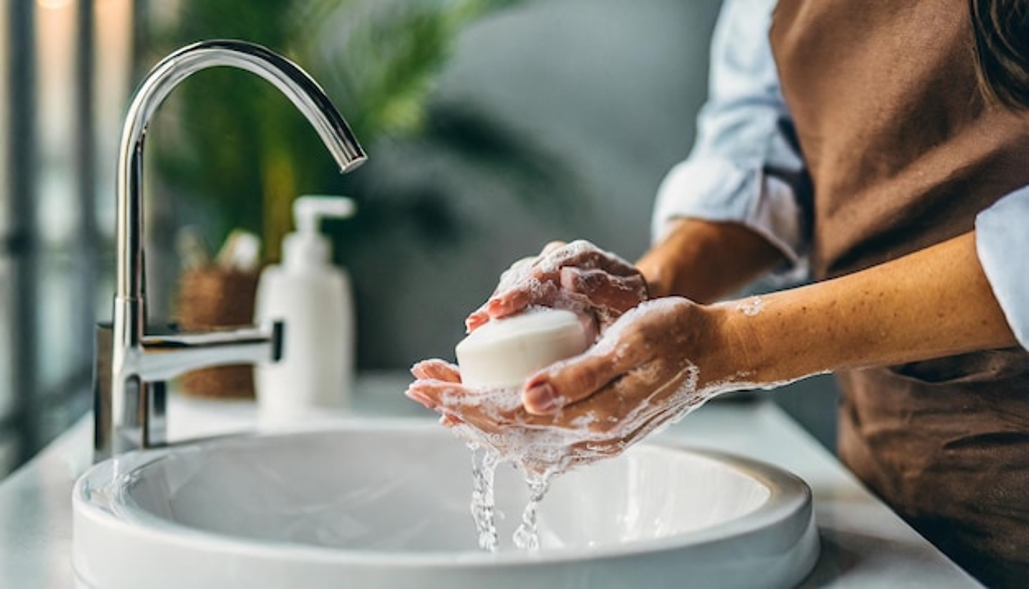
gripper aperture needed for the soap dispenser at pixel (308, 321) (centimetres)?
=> 8.0 cm
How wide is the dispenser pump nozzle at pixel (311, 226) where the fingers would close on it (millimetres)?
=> 42 mm
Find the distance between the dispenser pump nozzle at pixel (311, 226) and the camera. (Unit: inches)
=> 59.2 in
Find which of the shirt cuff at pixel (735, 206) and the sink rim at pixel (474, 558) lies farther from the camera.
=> the shirt cuff
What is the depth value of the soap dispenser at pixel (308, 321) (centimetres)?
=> 150.3 cm
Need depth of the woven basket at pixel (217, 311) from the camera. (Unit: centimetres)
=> 157.1 cm
